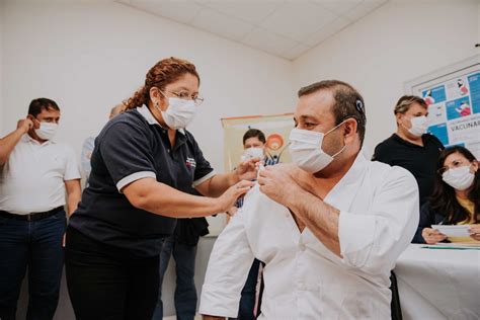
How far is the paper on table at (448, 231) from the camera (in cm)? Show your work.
Opposite edges: (432, 228), (470, 228)
True size: about 17.3 cm
Size in pixels = 470 - 432 = 38 px
Focal length: about 330 px
Depth = focal length * true size / size in pixels = 330 * 17.3 / 38 = 150.2 cm
